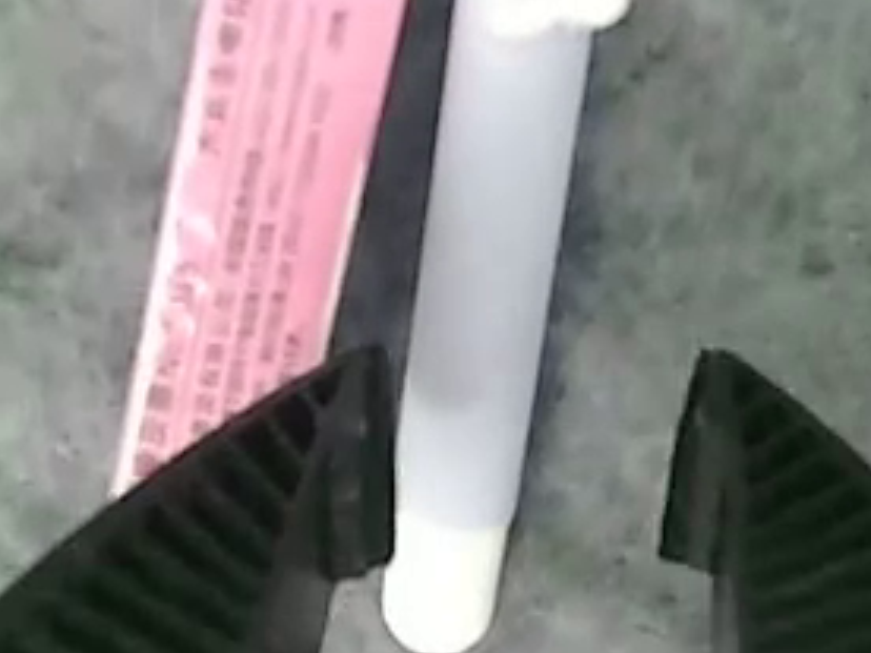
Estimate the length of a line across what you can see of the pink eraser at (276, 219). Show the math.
Real span ~ 1.6 cm
Opposite edges: (164, 198), (350, 233)
Span in pixels = sqrt((350 - 164)**2 + (233 - 198)**2) = 189 px
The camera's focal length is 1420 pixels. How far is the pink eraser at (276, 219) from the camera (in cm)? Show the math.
Distance = focal length * real span / span in pixels = 1420 * 1.6 / 189 = 12.0 cm
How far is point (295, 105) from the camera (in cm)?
12.0
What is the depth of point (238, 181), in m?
0.12
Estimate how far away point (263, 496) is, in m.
0.11
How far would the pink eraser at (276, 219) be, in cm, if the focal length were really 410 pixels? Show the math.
Distance = focal length * real span / span in pixels = 410 * 1.6 / 189 = 3.5 cm
